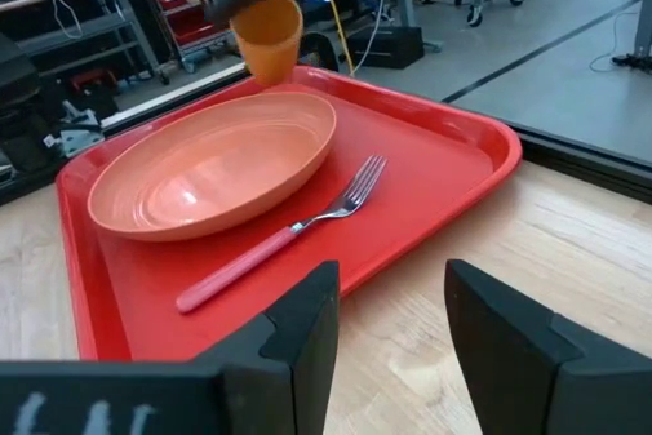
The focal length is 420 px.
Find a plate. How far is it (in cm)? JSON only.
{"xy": [221, 164], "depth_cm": 44.8}
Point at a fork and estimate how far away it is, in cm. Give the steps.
Pixel: (350, 200)
Endpoints: (184, 313), (383, 169)
Apparent span = √((383 - 184)² + (313 - 169)²) = 246 px
True span ≈ 18.7 cm
Distance from the camera = focal length · true span / apparent span = 420 · 18.7 / 246 = 31.9 cm
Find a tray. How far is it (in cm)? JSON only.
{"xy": [449, 149], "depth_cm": 37.9}
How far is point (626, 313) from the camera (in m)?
0.218
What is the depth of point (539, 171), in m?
0.331
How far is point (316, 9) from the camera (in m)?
3.272
